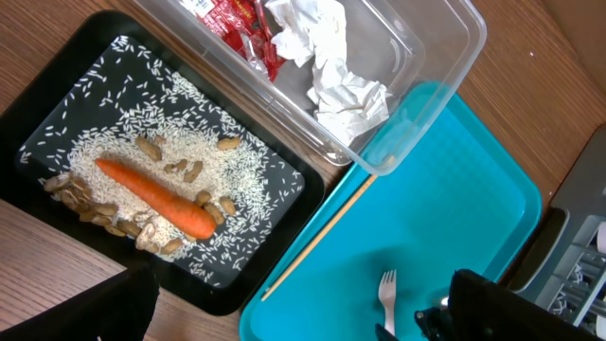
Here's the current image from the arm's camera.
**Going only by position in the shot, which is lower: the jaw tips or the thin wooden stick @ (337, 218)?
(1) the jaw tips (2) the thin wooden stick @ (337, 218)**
(1) the jaw tips

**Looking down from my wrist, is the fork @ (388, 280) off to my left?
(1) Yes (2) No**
(2) No

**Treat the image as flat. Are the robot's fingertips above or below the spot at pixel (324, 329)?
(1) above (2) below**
(1) above

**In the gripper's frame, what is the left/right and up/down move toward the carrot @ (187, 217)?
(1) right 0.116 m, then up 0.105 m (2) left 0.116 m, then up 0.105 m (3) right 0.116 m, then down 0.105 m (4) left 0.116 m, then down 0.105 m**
(4) left 0.116 m, then down 0.105 m

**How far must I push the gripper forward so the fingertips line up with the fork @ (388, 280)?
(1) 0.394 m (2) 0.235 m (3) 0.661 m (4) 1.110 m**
(2) 0.235 m

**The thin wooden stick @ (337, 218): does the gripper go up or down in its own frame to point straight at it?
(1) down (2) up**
(1) down

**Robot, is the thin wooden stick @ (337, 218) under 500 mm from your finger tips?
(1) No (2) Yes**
(2) Yes

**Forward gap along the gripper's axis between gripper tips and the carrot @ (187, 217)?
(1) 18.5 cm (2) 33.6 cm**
(1) 18.5 cm

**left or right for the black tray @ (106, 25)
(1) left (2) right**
(1) left

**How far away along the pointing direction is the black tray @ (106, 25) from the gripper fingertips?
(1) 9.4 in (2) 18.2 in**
(1) 9.4 in

